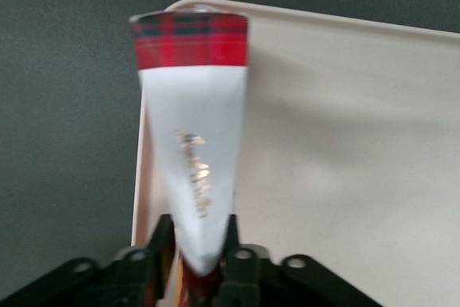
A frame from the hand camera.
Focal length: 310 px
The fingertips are 6cm off the tabletop.
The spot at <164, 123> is 10cm above the tabletop.
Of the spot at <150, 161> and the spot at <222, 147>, the spot at <150, 161> is lower.
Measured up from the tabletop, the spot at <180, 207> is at 10cm.
